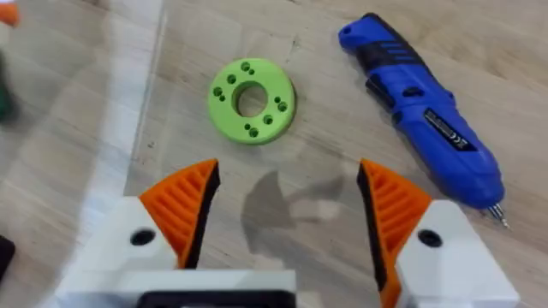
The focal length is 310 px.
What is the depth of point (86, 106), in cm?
36.3
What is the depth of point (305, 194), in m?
0.32
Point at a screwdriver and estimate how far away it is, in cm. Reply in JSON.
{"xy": [419, 103], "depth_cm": 26.9}
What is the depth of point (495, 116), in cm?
29.6
